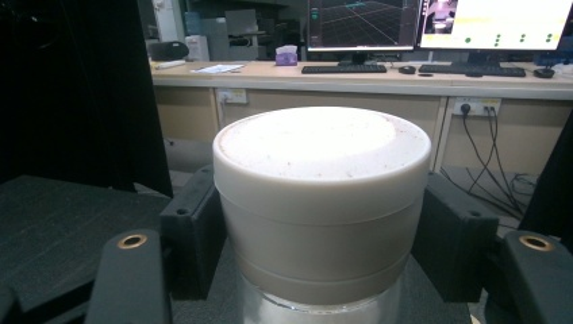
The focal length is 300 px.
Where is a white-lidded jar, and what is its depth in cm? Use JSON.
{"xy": [320, 166], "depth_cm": 6.2}
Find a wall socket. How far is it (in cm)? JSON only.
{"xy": [479, 104], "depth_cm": 125.0}
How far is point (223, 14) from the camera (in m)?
5.14
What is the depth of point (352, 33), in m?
1.66
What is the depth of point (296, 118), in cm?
9.0
